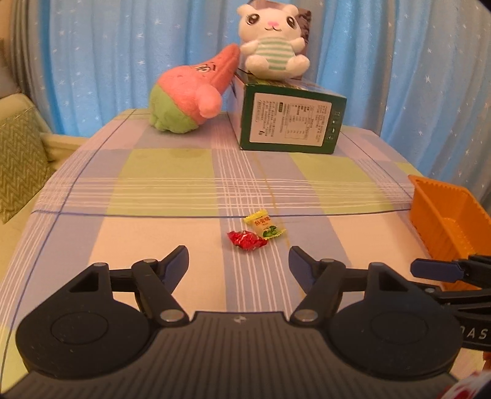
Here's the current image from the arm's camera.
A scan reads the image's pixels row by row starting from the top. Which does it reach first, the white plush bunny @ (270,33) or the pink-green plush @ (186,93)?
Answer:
the white plush bunny
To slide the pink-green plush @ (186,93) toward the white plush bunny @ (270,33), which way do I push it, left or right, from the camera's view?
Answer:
right
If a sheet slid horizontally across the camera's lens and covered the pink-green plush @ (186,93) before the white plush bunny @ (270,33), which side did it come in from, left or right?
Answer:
left
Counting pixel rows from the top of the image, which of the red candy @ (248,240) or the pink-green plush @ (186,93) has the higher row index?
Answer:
the red candy
